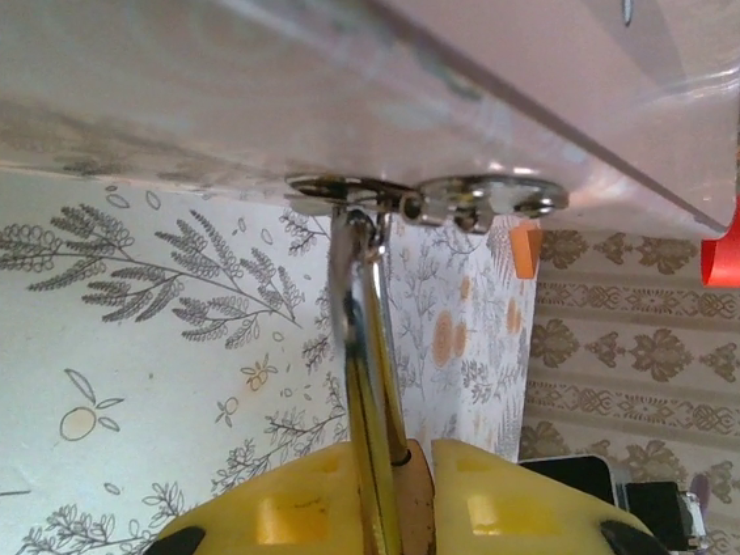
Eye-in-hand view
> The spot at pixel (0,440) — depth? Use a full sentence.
Relative to the camera, the spot at pixel (0,440) sits at a depth of 109mm.
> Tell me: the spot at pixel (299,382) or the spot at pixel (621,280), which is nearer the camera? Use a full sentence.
Comparing how far the spot at pixel (299,382) and the spot at pixel (621,280) are from the camera, the nearer is the spot at pixel (299,382).
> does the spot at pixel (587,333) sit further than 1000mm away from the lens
no
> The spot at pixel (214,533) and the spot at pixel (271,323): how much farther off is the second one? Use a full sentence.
The range offset of the spot at pixel (271,323) beyond the spot at pixel (214,533) is 122mm.
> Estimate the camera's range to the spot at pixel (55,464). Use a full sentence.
The camera is separated from the spot at pixel (55,464) by 119mm.
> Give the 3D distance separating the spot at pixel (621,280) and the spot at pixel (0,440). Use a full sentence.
The 3D distance between the spot at pixel (621,280) and the spot at pixel (0,440) comes to 707mm.
